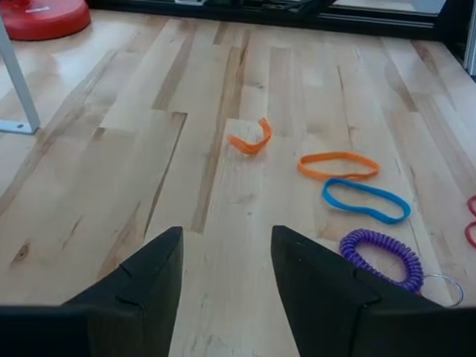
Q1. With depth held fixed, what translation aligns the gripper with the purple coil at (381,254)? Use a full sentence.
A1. The move is 5.0 inches to the right and 3.1 inches down.

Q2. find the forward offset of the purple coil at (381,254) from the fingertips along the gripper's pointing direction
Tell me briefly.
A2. Approx. 4.4 inches.

